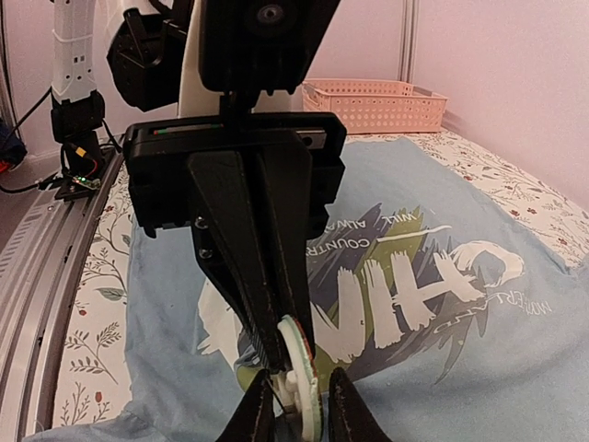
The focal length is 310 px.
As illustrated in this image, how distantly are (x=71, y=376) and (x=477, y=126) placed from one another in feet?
2.563

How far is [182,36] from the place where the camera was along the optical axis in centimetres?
17.2

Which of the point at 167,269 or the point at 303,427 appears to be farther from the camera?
the point at 167,269

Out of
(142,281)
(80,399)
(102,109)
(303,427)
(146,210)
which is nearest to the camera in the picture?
(303,427)

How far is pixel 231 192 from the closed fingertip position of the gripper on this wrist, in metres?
0.067

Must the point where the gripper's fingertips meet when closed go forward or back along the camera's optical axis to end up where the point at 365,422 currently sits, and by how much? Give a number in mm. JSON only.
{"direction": "back", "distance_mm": 35}

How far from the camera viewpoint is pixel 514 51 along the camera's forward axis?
1.479 feet

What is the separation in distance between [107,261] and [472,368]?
33.3 cm

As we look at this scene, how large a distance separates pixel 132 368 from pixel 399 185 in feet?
1.222

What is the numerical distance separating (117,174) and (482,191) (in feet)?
1.857

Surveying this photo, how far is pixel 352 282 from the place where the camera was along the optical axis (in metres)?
0.257

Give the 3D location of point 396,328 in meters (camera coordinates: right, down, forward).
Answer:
(0.074, 0.081, 0.216)

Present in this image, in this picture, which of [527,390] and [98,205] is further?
[98,205]

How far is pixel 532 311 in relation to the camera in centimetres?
21.4

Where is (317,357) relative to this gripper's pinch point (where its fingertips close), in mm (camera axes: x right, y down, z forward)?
(13, 40, 103)

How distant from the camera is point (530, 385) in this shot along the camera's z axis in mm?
158

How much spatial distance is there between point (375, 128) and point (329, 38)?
288 mm

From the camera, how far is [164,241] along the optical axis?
30.3 centimetres

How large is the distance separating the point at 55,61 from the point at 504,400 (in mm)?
596

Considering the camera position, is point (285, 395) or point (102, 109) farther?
point (102, 109)

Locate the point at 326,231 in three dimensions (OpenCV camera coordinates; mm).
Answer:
(31, 12, 319)

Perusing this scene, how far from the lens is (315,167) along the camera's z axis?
14.9 cm

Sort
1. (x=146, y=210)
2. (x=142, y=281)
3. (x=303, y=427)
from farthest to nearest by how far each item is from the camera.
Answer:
1. (x=142, y=281)
2. (x=146, y=210)
3. (x=303, y=427)

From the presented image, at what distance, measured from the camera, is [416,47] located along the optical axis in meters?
0.717

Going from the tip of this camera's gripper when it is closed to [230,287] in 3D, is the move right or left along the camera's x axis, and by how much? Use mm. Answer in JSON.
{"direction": "left", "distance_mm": 29}

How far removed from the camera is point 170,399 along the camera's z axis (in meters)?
0.164

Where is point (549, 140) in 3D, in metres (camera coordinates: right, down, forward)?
(0.466, -0.145, 0.433)
